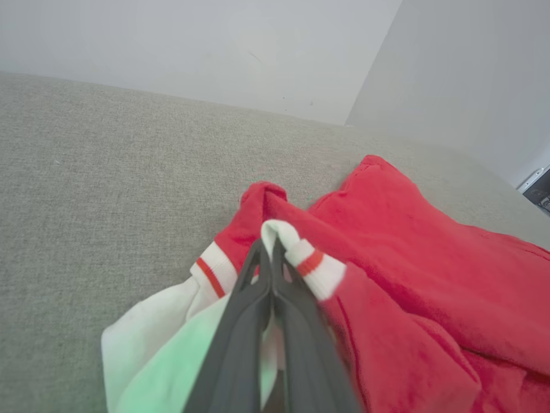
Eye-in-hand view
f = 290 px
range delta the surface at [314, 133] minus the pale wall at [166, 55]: -12.9 centimetres.
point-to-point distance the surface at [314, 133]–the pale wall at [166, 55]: 30.7 centimetres.
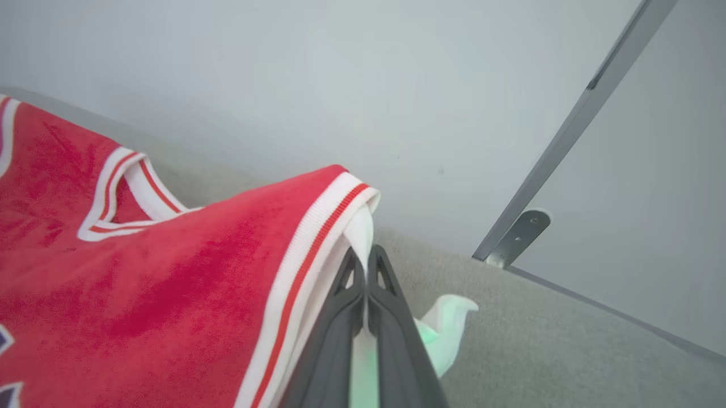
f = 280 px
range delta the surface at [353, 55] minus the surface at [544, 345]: 7.1 centimetres.
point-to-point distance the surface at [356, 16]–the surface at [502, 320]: 31.7 centimetres.
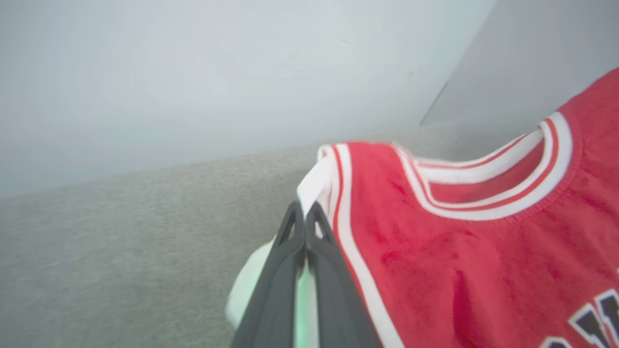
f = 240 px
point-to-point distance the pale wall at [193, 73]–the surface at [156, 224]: 18.7 centimetres.
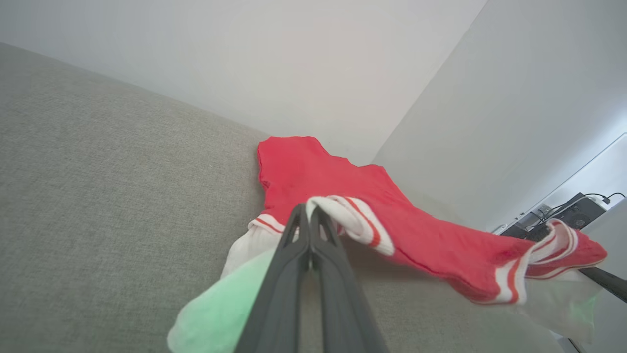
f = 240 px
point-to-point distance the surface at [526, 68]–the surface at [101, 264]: 103.7 centimetres.
